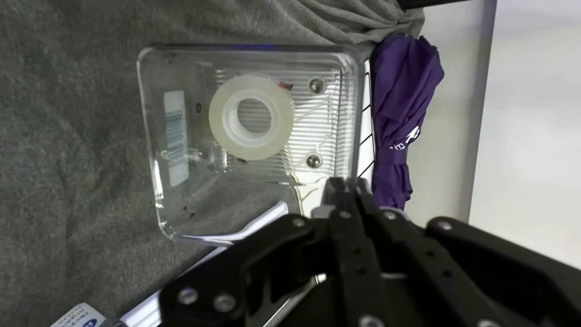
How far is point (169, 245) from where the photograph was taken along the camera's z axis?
0.957 ft

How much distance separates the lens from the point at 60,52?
20.9cm

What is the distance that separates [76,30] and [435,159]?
0.653 m

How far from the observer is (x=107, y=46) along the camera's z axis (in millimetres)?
228

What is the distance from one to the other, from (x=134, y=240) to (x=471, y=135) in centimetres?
61.4

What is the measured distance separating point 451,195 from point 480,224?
75 mm

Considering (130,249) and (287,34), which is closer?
(130,249)

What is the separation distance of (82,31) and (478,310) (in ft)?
0.837

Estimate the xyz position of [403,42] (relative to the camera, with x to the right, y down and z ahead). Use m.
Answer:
(0.181, -0.196, 0.533)

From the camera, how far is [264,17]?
0.316 meters

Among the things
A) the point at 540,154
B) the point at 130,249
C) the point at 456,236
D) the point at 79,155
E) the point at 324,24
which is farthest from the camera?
the point at 540,154

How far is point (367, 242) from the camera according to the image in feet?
0.335

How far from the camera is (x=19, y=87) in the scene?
19.6 cm

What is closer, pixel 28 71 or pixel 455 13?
pixel 28 71

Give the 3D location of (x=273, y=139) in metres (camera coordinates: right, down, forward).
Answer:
(-0.012, -0.019, 0.243)

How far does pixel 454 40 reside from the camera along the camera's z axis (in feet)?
2.033

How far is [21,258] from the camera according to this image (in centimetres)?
20.9

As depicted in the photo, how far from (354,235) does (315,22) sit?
321mm

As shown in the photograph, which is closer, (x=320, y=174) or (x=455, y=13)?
(x=320, y=174)

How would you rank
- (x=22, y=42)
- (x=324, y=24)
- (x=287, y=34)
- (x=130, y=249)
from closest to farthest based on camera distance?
(x=22, y=42)
(x=130, y=249)
(x=287, y=34)
(x=324, y=24)

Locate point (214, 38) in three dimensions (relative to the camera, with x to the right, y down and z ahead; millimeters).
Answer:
(-67, -110, 290)

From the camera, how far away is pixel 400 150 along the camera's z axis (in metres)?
0.577

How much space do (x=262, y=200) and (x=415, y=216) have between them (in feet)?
1.635
